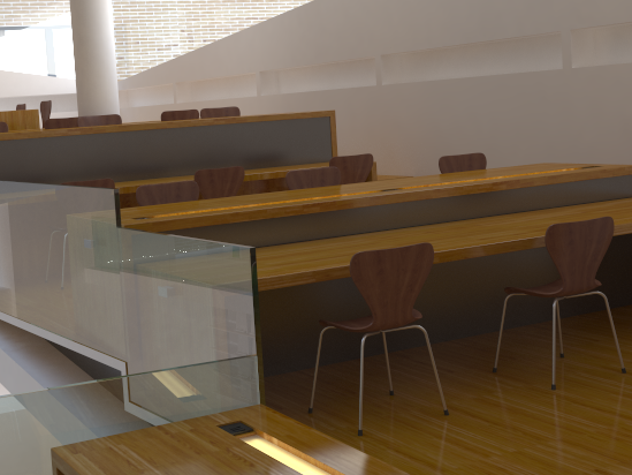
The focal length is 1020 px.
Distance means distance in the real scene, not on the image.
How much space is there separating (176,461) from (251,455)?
0.73 feet

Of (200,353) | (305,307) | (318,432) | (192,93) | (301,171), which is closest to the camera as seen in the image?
(318,432)

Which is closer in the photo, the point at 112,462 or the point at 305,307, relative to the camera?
the point at 112,462

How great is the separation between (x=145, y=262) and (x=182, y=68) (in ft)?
28.1

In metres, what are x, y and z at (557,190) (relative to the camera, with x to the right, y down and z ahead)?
(1.32, -0.26, 5.76)

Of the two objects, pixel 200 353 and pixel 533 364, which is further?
pixel 533 364

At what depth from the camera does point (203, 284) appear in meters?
3.83

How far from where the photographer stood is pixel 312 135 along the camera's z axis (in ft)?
27.0

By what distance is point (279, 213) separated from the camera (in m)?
4.83

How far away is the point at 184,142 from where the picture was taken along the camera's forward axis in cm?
763

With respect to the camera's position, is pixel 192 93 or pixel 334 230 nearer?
pixel 334 230

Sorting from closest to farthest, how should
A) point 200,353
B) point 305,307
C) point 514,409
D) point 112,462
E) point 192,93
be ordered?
1. point 112,462
2. point 200,353
3. point 514,409
4. point 305,307
5. point 192,93

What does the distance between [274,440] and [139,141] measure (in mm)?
4576

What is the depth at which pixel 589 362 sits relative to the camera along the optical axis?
4.84m

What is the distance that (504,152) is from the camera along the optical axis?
7790 mm

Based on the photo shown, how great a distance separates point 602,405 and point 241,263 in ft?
5.28

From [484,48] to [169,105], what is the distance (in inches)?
225

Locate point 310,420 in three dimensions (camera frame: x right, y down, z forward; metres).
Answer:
(-0.03, 0.73, 4.14)

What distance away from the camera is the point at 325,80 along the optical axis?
399 inches

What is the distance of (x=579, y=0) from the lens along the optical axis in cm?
699

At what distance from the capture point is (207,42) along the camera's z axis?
12037mm

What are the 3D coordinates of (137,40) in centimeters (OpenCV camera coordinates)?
(-246, -272, 1387)

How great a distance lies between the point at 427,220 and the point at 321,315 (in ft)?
2.61
